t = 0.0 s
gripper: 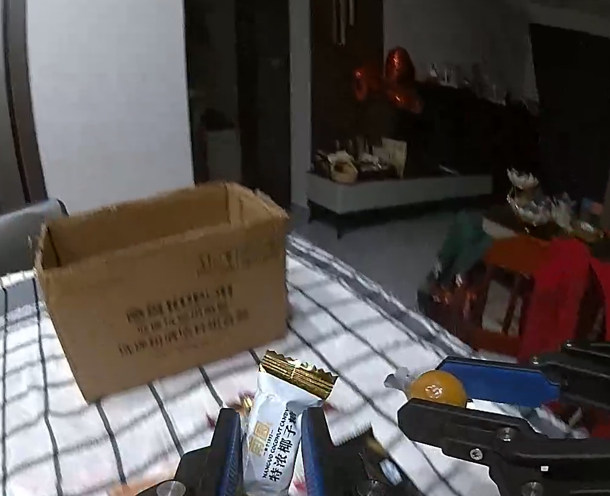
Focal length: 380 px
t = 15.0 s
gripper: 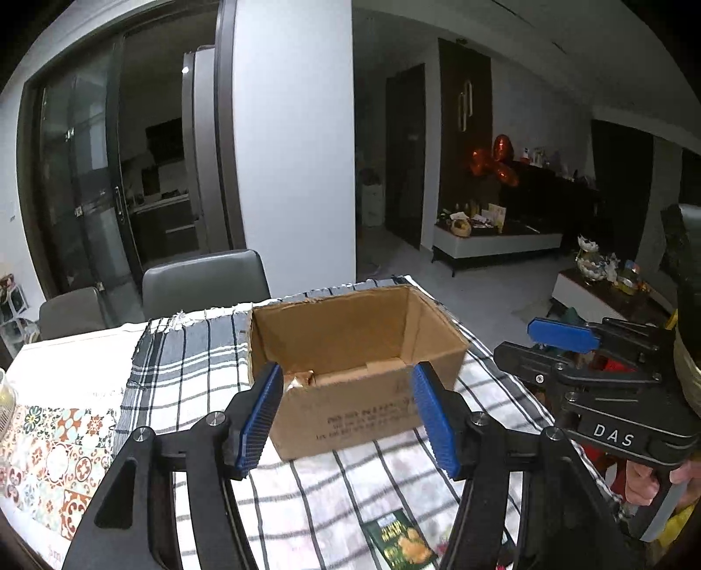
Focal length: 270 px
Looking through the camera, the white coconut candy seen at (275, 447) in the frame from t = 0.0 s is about 0.1 meters away.
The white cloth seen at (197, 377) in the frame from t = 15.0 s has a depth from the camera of 0.4 meters.
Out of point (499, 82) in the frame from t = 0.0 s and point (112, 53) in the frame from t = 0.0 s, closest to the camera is point (112, 53) in the frame from t = 0.0 s.
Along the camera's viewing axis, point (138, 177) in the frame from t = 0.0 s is 1.4 meters out.
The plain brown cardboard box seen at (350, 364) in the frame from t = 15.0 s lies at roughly 0.4 meters from the camera.
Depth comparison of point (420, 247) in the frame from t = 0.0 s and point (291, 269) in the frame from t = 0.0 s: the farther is point (420, 247) in the frame from t = 0.0 s.
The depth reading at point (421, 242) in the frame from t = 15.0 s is 2.8 meters.
